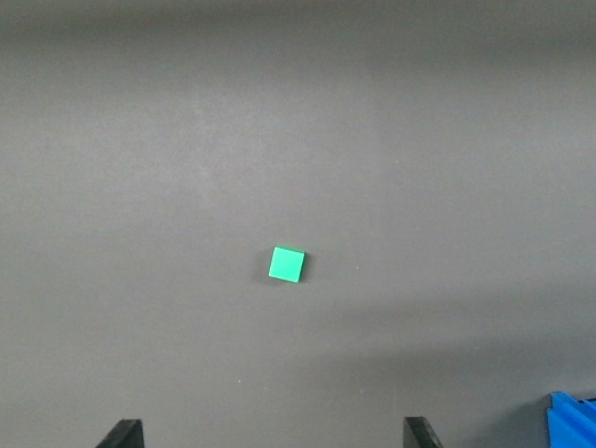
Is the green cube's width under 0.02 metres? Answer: No.
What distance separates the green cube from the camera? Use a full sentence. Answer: In this image, the depth of the green cube is roughly 0.542 metres.
